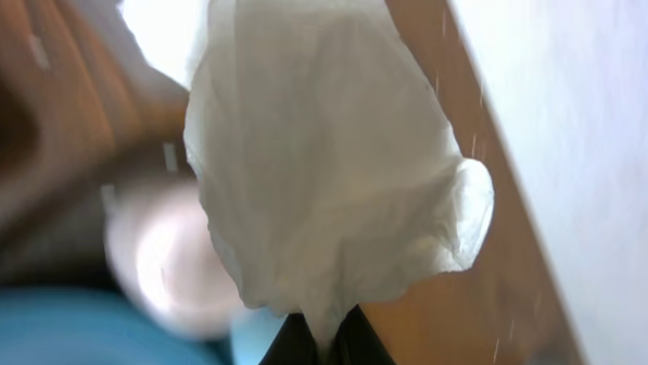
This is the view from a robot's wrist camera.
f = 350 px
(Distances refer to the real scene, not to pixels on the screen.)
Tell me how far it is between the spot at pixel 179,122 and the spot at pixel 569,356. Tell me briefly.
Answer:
About 59.8 cm, straight-line.
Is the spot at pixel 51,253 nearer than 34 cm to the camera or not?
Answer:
yes
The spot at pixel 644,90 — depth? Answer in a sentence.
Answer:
The depth is 29.4 cm.
